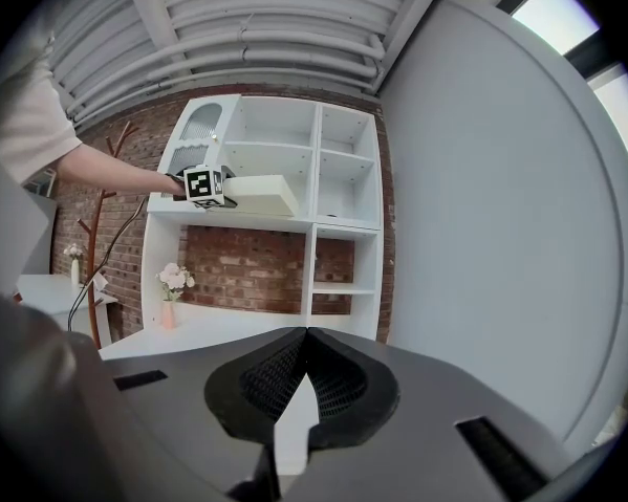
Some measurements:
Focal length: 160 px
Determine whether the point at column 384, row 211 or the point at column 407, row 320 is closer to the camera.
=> Going with the point at column 407, row 320.
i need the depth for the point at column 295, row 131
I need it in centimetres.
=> About 81.5 cm from the camera.
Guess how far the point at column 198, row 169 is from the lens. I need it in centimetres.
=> That's 25.1 cm.
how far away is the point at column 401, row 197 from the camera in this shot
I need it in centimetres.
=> 95.2 cm.
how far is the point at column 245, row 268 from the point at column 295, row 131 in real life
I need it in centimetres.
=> About 85.9 cm, straight-line.
